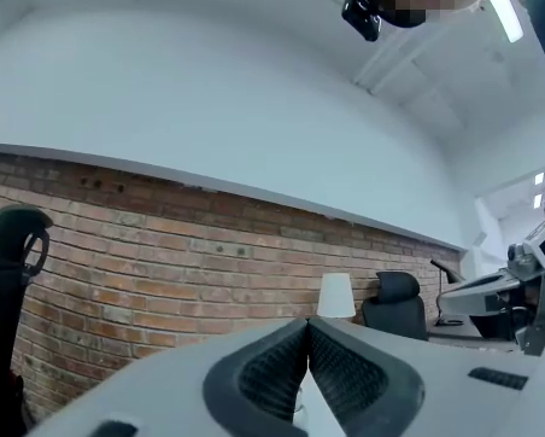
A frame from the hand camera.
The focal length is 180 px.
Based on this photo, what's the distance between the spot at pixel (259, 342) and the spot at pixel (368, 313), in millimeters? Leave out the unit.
917
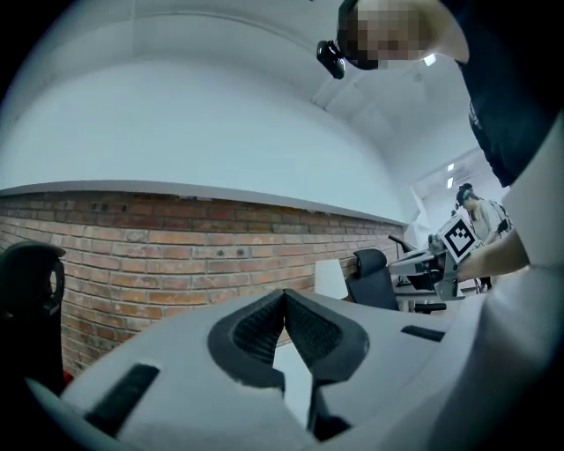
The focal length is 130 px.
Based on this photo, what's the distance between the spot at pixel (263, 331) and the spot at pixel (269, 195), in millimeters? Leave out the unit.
538
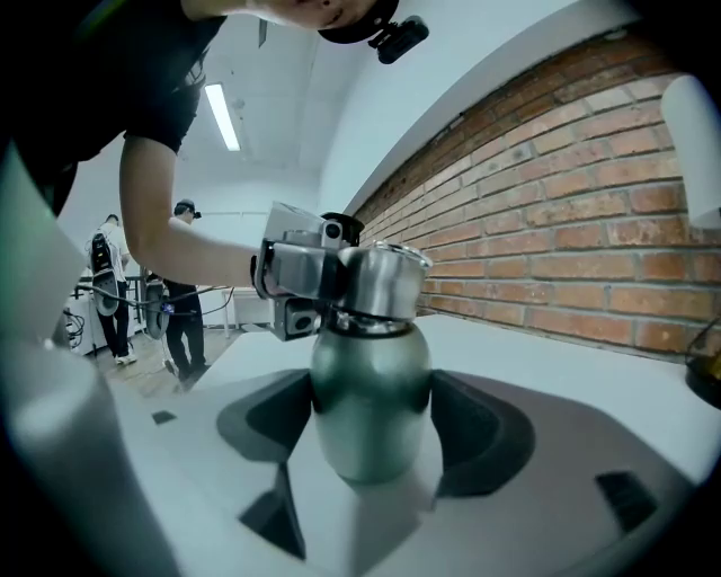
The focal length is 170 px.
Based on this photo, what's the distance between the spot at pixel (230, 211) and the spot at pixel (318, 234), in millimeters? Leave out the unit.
3696
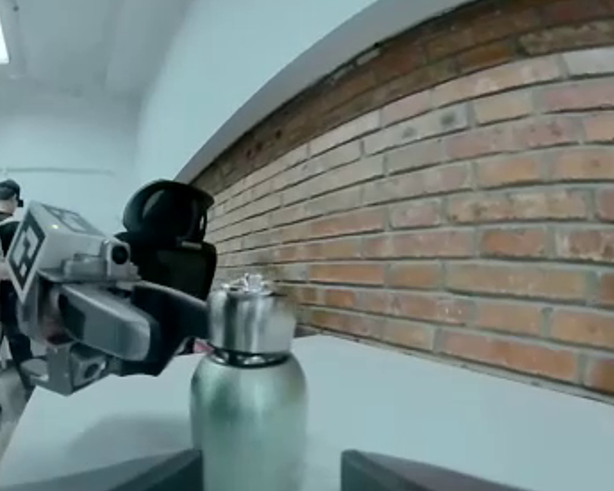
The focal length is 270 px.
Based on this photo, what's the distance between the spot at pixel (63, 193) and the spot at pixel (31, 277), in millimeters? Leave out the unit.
3385
